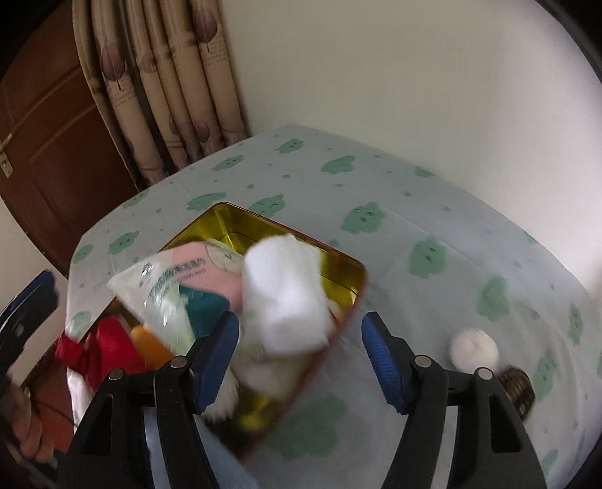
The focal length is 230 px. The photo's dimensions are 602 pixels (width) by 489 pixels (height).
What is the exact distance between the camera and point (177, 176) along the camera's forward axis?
40.0 cm

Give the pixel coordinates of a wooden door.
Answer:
(49, 151)

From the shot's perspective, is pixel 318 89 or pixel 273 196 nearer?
pixel 273 196

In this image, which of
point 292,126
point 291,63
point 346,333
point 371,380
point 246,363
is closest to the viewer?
point 246,363

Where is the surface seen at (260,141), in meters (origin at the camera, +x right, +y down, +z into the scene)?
(-0.087, -0.253, 0.462)

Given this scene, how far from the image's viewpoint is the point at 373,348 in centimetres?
9.3

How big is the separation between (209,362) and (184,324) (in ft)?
0.182

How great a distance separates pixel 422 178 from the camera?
0.318 metres

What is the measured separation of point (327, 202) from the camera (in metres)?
0.305

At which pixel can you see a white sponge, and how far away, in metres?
(286, 297), 0.137 metres

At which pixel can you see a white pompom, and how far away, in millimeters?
(474, 348), 136 millimeters

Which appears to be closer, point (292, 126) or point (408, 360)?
point (408, 360)

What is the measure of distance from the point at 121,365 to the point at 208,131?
0.737 meters

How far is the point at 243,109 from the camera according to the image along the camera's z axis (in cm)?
65.8

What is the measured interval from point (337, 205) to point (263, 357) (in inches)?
8.80

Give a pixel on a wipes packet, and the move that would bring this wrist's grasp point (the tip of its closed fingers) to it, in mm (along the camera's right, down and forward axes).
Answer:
[177, 286], offset (-79, -17, 3)

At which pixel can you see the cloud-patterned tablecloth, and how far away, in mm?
(433, 233), 252 mm

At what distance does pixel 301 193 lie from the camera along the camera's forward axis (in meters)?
0.323

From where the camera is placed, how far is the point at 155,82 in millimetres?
427

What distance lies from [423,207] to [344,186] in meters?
0.117

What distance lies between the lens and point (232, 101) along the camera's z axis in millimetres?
607

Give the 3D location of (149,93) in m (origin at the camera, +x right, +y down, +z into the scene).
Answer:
(-0.435, -0.470, 0.440)
